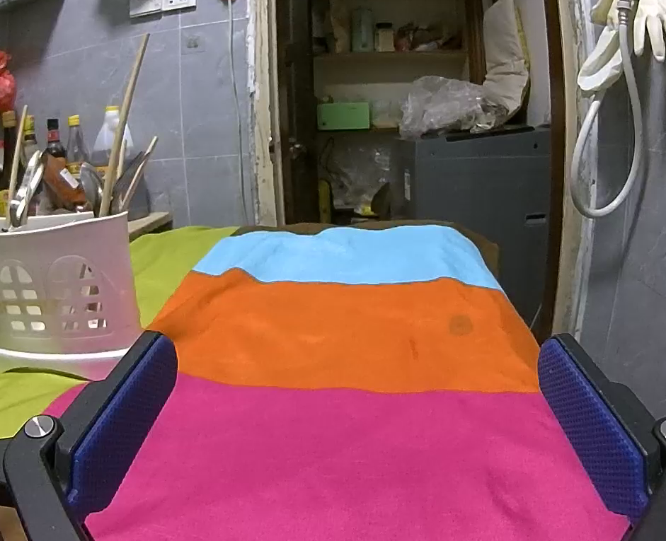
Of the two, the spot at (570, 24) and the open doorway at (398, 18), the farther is the open doorway at (398, 18).
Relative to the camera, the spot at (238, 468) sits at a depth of 224 mm.
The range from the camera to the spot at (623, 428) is 67 mm.
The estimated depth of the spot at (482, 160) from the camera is 1211 mm.
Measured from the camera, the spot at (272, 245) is 569 mm away.
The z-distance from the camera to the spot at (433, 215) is 1263 mm.
